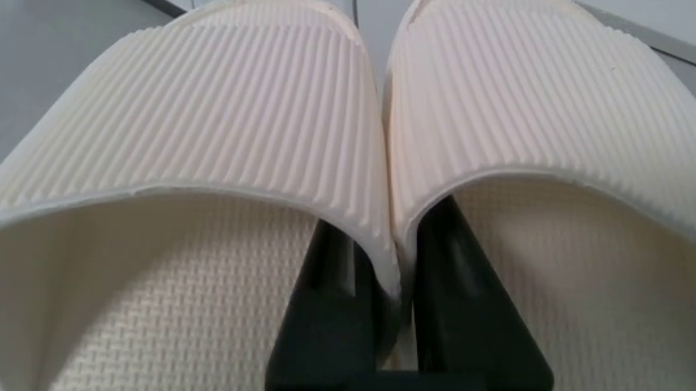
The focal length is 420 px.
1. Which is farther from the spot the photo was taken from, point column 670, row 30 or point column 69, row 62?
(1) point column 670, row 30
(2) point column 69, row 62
2
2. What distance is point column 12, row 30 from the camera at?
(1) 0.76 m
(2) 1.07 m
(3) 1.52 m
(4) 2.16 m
3
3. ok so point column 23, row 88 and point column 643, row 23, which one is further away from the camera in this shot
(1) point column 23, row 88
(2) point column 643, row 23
1
